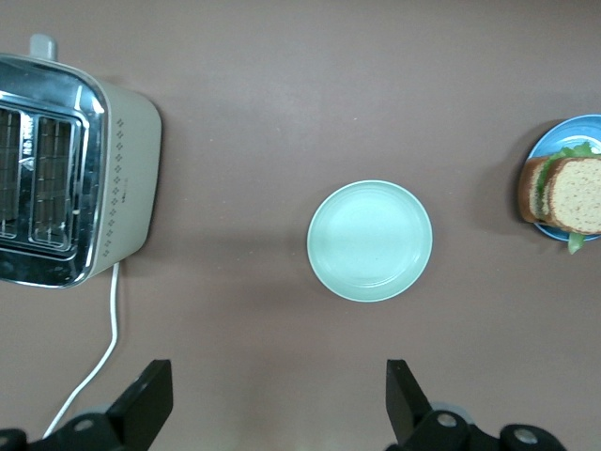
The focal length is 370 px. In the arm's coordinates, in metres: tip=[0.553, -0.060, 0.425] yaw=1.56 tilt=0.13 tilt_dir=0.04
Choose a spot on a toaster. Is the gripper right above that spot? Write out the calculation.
Toaster: pixel (80, 136)
Where the gripper would land: (295, 209)
Gap right in the picture ≈ -0.225 m
Gap up in the picture ≈ 0.115 m
Picture right, in the arm's axes = (cos(yaw), sin(yaw)) = (cos(1.56), sin(1.56)) = (0.011, 1.000)
Picture up, in the arm's axes = (-sin(yaw), cos(yaw)) = (-1.000, 0.011)
Move = gap right × picture right + gap up × picture up = -0.225 × (0.011, 1.000) + 0.115 × (-1.000, 0.011) = (-0.117, -0.224) m
Target = tip + move = (0.553, -0.060) + (-0.117, -0.224) = (0.436, -0.284) m
Distance to move = √((-0.117)² + (-0.224)²) = 0.253 m
Lined up (within 0.02 m)? 0.253 ≥ 0.02, so no
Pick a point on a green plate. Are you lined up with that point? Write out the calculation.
Green plate: pixel (370, 230)
Where the gripper would land: (295, 209)
Gap right in the picture ≈ 0.121 m
Gap up in the picture ≈ -0.036 m
Picture right, in the arm's axes = (cos(yaw), sin(yaw)) = (cos(1.56), sin(1.56)) = (0.011, 1.000)
Picture up, in the arm's axes = (-sin(yaw), cos(yaw)) = (-1.000, 0.011)
Move = gap right × picture right + gap up × picture up = 0.121 × (0.011, 1.000) + (-0.036) × (-1.000, 0.011) = (0.037, 0.121) m
Target = tip + move = (0.553, -0.060) + (0.037, 0.121) = (0.590, 0.061) m
Distance to move = √(0.037² + 0.121²) = 0.127 m
Lined up (within 0.02 m)? 0.127 ≥ 0.02, so no
